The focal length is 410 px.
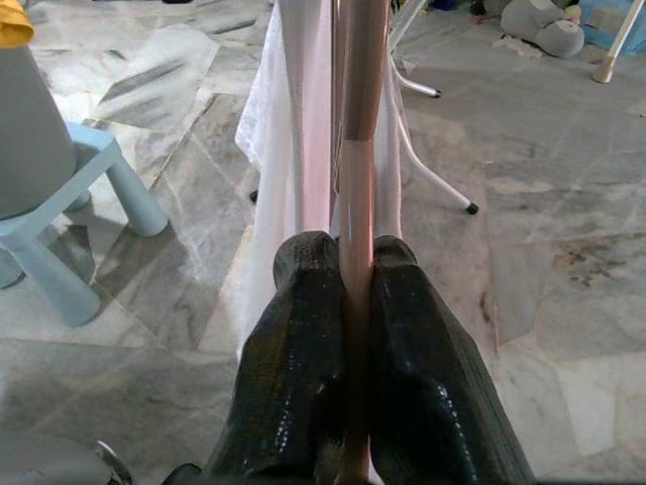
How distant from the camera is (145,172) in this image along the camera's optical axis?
48.05 inches

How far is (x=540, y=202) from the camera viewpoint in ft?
3.852

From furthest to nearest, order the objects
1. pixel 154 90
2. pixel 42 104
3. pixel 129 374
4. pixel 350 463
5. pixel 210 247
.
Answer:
pixel 154 90 > pixel 210 247 > pixel 129 374 > pixel 42 104 > pixel 350 463

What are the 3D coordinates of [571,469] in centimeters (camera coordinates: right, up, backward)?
(46.3, -42.8, -76.9)

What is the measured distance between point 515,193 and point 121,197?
3.458 feet

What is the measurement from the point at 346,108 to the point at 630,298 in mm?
1176

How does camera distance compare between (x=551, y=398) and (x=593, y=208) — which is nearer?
(x=551, y=398)

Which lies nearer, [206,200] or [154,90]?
[206,200]

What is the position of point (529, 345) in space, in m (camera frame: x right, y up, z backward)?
(0.453, -0.233, -0.905)

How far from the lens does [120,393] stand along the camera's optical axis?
0.842 meters

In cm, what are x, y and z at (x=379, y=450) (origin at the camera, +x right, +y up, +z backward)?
(0.9, -3.4, -6.7)

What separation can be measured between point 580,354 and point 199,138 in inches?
46.81

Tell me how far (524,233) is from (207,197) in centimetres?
87.0

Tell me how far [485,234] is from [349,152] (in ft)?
3.612

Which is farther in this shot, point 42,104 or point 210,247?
point 210,247

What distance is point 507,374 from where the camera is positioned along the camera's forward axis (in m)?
0.865

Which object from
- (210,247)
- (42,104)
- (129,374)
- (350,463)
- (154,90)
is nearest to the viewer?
(350,463)

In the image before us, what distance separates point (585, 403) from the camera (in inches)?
32.96

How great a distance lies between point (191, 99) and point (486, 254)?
1.095m

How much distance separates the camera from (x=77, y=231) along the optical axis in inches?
42.58

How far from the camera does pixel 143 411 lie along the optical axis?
82.3 centimetres

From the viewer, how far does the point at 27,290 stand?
976 millimetres

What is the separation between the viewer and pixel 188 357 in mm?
885
